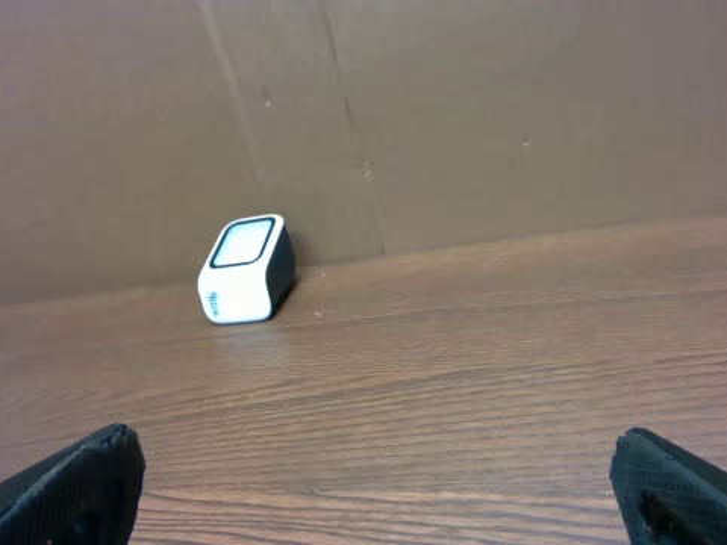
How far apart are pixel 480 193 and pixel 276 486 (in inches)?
16.27

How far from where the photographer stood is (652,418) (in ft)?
1.020

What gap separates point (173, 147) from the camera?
2.212 ft

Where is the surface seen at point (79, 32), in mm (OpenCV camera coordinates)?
(-358, -304, 628)

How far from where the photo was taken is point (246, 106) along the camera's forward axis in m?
0.622

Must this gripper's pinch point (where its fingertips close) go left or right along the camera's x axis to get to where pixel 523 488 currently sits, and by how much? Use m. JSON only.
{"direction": "right", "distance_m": 0.093}

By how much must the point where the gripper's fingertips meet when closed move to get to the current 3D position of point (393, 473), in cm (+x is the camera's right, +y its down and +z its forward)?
(1.7, 9.9, 23.2)

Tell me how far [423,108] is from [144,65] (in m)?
0.358

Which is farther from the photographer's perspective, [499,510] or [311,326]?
[311,326]

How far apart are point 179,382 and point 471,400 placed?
29.8cm

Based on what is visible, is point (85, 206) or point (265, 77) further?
point (85, 206)

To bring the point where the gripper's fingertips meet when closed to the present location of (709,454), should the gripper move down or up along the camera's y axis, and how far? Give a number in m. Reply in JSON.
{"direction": "down", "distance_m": 0.072}

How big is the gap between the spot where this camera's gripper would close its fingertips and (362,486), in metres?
0.252

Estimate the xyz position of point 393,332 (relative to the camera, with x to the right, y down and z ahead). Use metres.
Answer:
(0.030, 0.059, 0.483)

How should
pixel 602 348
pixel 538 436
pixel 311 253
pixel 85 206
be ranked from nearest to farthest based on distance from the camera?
pixel 538 436 < pixel 602 348 < pixel 311 253 < pixel 85 206

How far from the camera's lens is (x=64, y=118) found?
694 millimetres

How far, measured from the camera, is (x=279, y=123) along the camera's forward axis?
62.2 centimetres

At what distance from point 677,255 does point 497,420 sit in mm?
285

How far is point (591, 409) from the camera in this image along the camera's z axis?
33.1cm

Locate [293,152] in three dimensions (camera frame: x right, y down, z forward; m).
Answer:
(-0.090, -0.155, 0.636)

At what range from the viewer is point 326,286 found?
61.7 centimetres

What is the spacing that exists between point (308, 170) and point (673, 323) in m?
0.447

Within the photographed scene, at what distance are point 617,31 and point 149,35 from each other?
0.538 m

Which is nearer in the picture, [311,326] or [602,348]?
[602,348]

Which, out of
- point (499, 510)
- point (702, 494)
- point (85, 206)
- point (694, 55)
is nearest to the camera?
point (702, 494)

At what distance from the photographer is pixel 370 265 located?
64.2cm

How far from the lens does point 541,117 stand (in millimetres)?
545
